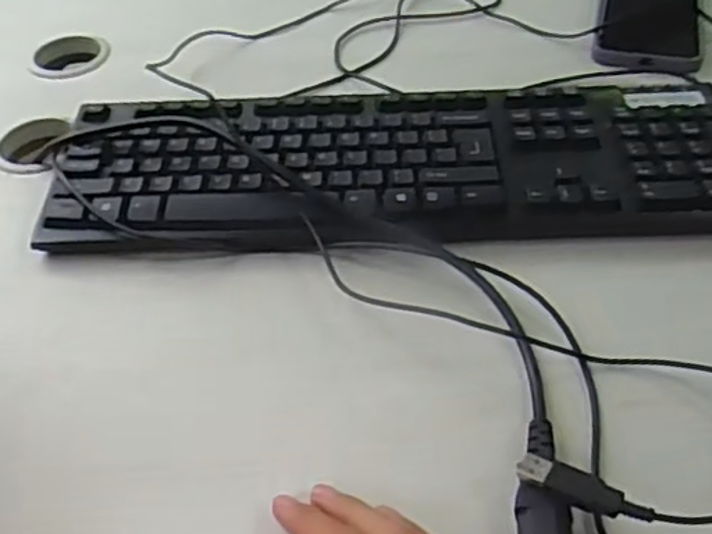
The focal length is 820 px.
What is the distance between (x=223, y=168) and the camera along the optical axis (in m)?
0.52

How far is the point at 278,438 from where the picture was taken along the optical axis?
0.41 m

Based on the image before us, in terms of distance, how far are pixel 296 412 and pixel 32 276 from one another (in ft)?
0.65

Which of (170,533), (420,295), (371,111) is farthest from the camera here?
(371,111)

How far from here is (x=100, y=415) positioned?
1.392 feet

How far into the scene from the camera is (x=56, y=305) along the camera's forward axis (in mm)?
479

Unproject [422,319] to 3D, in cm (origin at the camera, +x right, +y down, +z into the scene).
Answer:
(3.7, 2.9, 46.2)

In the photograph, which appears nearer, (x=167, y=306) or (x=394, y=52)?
(x=167, y=306)

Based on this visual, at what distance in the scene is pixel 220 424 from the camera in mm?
419

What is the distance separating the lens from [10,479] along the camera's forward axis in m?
0.40

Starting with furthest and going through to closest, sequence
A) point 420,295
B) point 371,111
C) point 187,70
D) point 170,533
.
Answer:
point 187,70, point 371,111, point 420,295, point 170,533

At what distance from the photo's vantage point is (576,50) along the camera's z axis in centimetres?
64.2

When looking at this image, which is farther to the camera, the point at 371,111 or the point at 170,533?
the point at 371,111

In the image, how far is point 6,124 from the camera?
60.5 cm

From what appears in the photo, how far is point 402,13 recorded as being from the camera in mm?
693

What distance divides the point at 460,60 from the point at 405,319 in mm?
270

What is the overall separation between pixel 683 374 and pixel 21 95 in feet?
1.70

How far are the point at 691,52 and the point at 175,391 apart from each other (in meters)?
0.46

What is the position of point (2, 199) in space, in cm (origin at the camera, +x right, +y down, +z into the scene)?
(-24.1, -4.6, 54.5)

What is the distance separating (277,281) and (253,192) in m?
0.06

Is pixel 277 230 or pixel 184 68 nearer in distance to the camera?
pixel 277 230

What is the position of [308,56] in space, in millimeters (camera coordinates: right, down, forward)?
(-39, -170, 653)

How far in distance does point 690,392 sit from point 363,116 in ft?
0.87
